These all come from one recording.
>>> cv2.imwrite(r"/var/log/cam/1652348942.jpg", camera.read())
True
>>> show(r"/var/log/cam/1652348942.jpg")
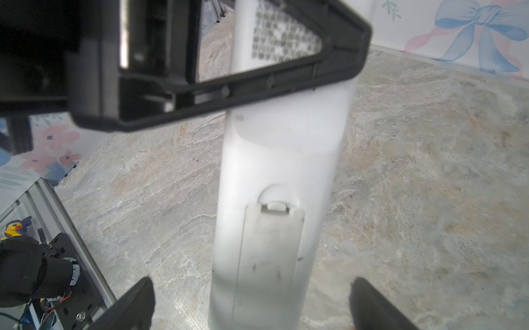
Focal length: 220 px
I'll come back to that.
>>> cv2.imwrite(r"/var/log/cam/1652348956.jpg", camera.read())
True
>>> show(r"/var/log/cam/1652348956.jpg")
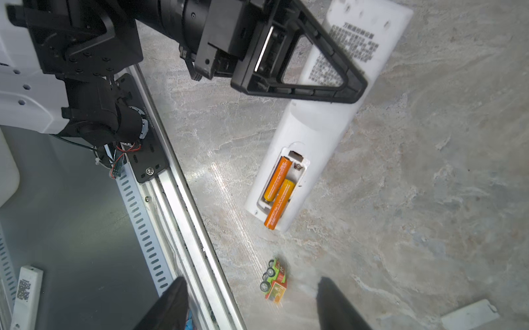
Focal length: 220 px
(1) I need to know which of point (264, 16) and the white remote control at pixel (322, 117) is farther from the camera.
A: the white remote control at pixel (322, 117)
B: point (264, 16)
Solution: A
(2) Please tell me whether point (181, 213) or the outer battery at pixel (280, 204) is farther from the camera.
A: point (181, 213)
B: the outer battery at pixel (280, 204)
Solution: A
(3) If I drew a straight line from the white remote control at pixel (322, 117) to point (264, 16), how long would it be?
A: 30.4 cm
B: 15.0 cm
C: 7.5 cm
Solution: C
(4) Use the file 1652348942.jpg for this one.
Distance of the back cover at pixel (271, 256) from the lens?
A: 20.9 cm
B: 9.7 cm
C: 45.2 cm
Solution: B
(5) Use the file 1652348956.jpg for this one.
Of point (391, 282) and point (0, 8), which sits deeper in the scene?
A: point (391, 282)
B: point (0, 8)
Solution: A
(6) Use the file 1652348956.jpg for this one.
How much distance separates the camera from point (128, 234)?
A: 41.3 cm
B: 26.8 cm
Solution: A
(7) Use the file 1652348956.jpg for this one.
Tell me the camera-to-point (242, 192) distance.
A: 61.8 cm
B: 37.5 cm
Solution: B
